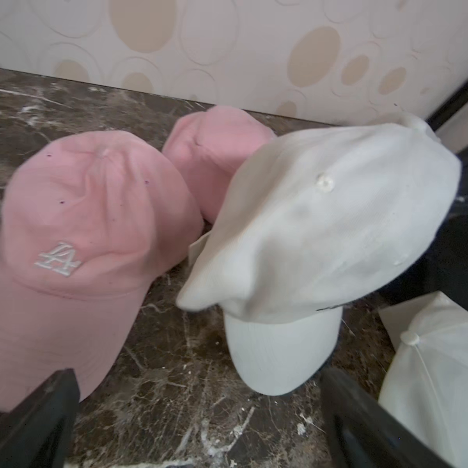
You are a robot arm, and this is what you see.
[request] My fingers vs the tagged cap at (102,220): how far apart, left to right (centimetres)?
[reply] Left: 8.6 cm
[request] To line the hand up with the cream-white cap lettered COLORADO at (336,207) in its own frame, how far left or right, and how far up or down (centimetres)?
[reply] Right: 6.4 cm, up: 4.4 cm
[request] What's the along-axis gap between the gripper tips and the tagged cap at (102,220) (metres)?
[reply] 0.157 m
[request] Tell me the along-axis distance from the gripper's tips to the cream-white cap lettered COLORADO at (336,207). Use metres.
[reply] 0.050 m
